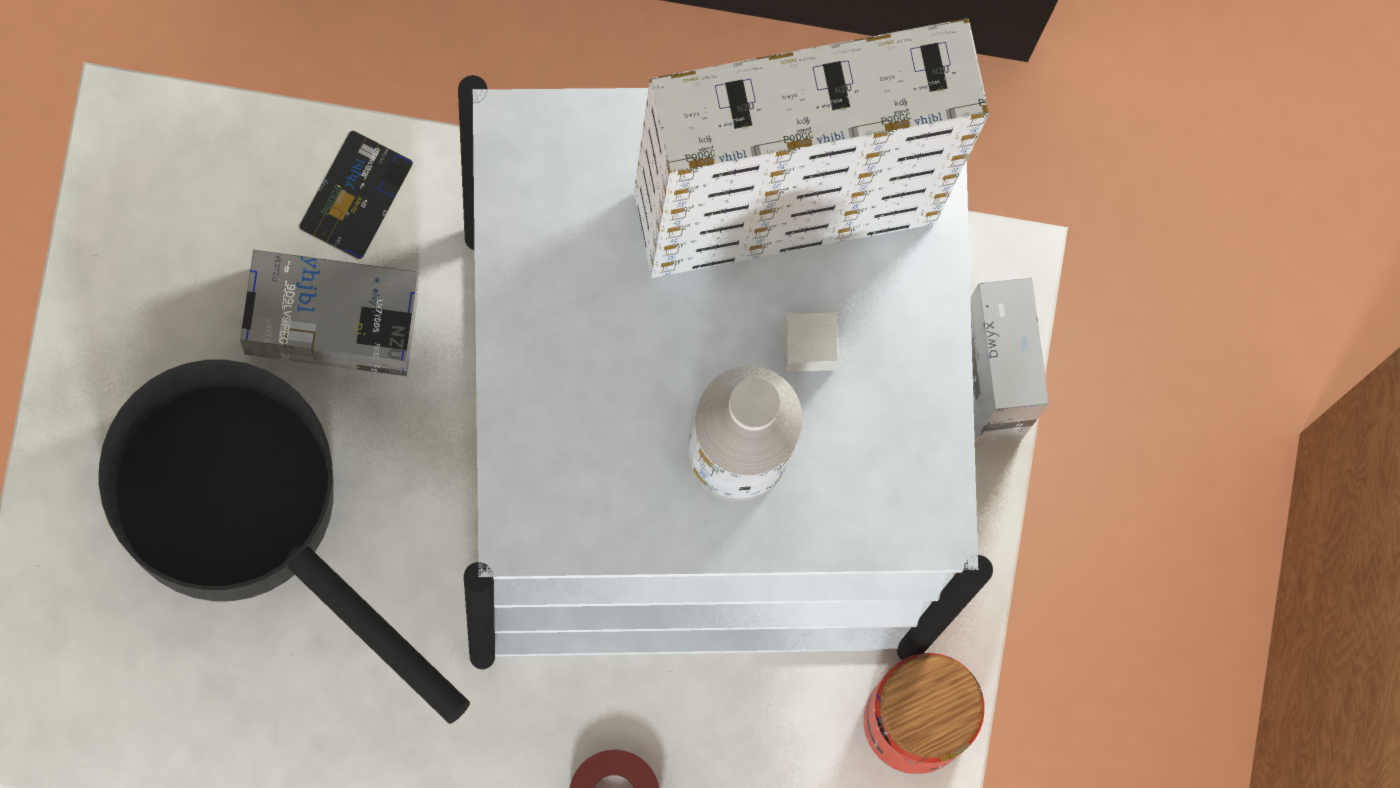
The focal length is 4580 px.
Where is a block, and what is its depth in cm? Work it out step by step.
Pixel: (810, 341)
Edges: (810, 312), (811, 370)
Apparent span = √((811 - 810)² + (370 - 312)²) = 58 px
Actual span ≈ 3.7 cm
Distance from the camera = focal length · actual span / apparent span = 4580 · 3.7 / 58 = 292.2 cm
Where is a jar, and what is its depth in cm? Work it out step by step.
Pixel: (923, 713)
Edges: (885, 675), (962, 752)
Apparent span = √((962 - 885)² + (752 - 675)²) = 109 px
Actual span ≈ 7.9 cm
Distance from the camera = focal length · actual span / apparent span = 4580 · 7.9 / 109 = 331.9 cm
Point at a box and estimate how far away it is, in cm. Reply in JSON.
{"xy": [1006, 361], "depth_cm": 328.8}
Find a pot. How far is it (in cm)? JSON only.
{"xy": [239, 500], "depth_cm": 342.2}
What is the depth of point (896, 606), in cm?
325.7
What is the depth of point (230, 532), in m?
3.42
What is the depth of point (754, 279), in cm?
295.5
